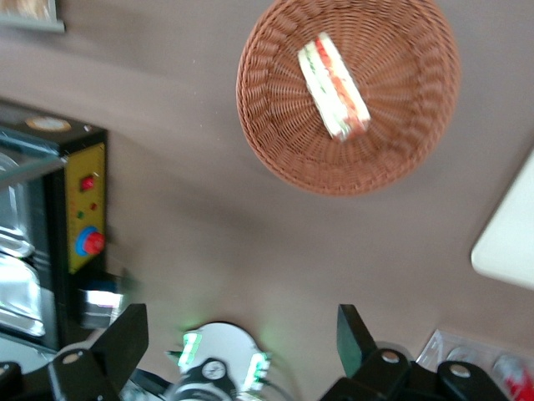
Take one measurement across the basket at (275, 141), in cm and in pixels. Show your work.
Physical span ≈ 29.1 cm
Opposite edges: (236, 98), (455, 98)
Span in pixels = 455 - 236 = 219 px
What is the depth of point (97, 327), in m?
0.70
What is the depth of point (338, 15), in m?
0.44
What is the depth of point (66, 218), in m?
0.53
